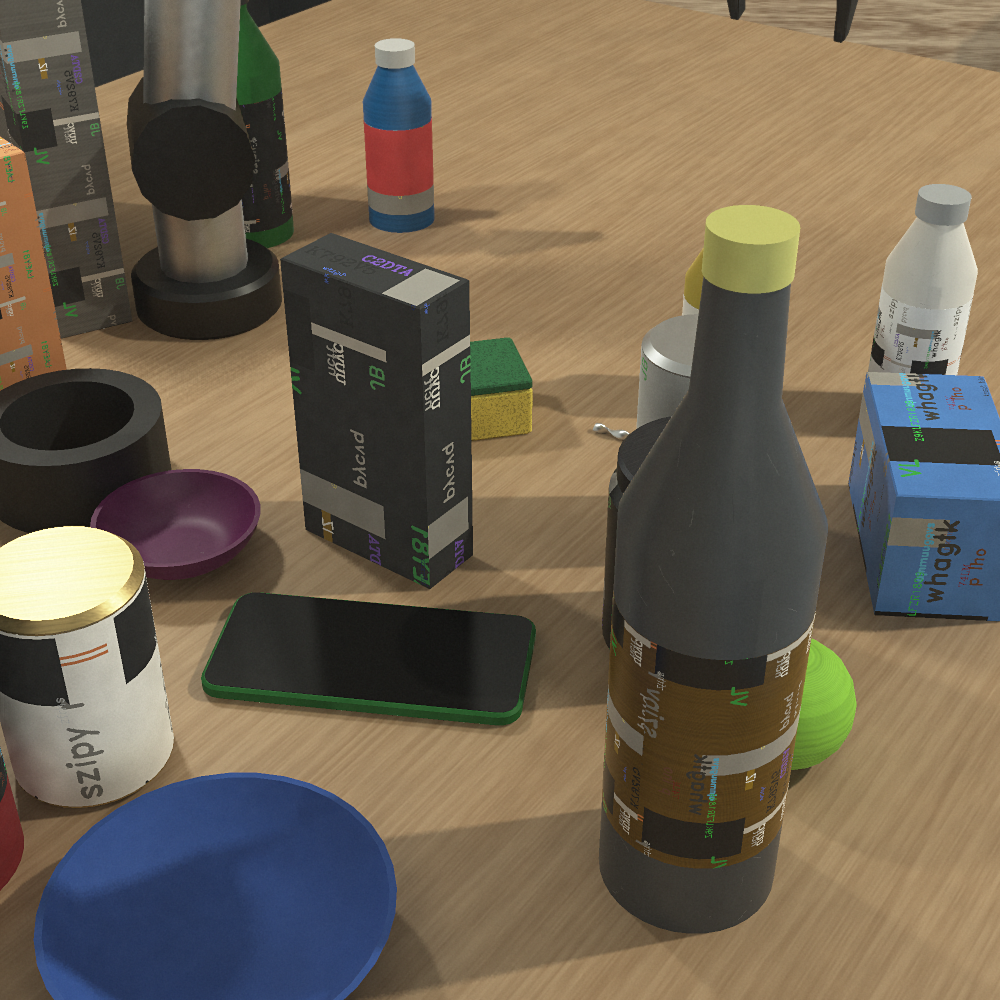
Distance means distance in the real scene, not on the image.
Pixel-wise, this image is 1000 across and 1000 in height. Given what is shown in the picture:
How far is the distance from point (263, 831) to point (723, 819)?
20.2cm

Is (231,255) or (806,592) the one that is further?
(231,255)

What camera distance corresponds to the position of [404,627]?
766 millimetres

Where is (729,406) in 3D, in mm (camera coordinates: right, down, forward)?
(77, -31, 497)

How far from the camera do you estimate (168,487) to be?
2.798ft

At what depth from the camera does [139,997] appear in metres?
0.586

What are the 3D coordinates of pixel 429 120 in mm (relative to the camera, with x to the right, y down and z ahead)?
(-54, -291, 1141)

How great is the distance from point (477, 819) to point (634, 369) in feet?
1.363

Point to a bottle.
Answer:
(713,607)

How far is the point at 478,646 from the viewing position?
754 mm

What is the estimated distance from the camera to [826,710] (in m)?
0.661

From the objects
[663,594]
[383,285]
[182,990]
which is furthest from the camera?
[383,285]

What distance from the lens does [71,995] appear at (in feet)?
1.854

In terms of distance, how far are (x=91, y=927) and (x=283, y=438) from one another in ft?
1.277

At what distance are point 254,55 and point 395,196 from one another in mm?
152

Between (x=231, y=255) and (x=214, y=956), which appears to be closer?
(x=214, y=956)

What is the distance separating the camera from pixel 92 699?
63.7 cm

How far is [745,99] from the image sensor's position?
1419 mm
